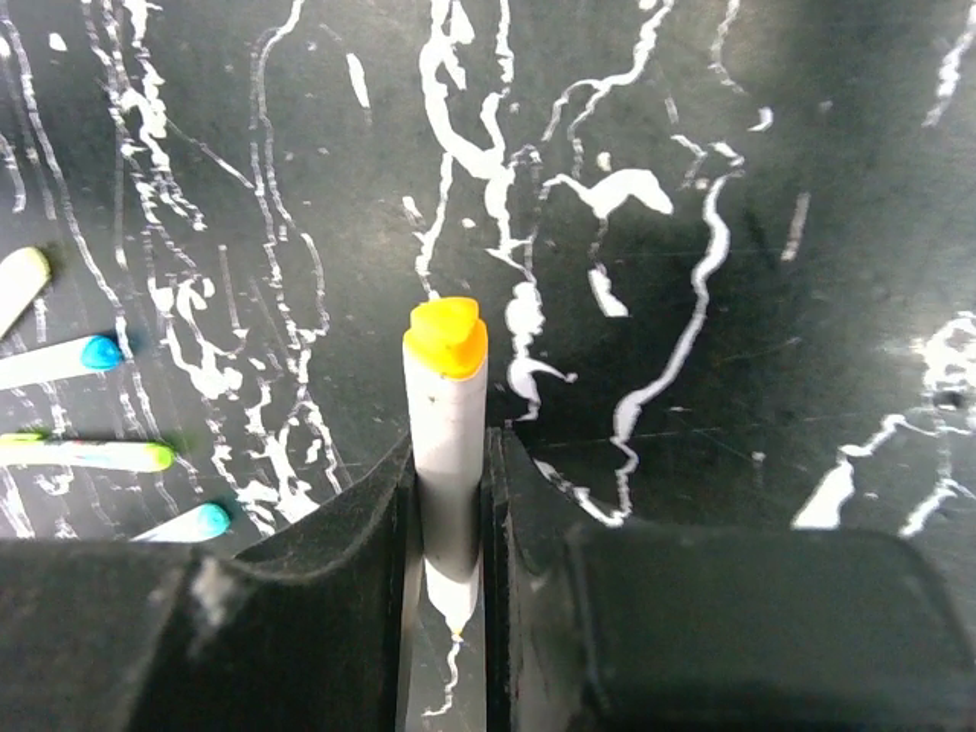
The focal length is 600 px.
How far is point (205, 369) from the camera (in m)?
0.198
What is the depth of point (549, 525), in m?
0.084
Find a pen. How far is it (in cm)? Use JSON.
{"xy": [93, 354], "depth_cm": 20.9}
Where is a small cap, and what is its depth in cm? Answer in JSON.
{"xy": [446, 336], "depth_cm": 9.2}
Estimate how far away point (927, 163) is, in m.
0.089
